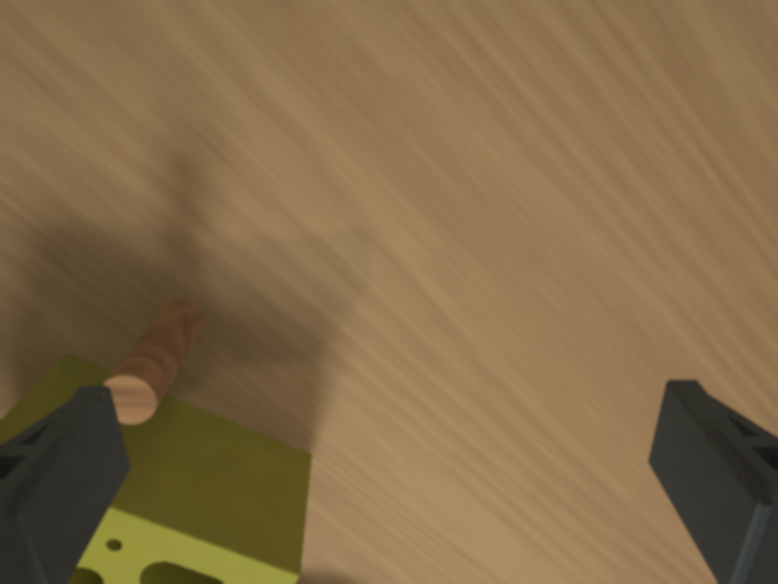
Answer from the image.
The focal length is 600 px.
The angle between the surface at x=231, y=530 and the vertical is 0 deg.
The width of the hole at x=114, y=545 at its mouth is 0.006 metres.
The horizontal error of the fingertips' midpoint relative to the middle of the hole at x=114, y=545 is 0.128 metres.
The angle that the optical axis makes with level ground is 69 deg.
